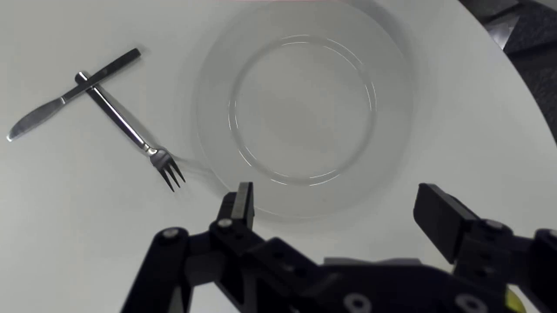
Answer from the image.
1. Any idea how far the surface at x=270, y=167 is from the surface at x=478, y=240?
27.9 cm.
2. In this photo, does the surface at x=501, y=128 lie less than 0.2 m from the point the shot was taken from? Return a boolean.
False
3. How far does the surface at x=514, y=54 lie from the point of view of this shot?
55.0 cm.
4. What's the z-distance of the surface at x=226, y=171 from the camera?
36.3 cm.
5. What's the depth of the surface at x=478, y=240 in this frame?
10.4 cm.
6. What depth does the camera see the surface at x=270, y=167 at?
37.2 cm.
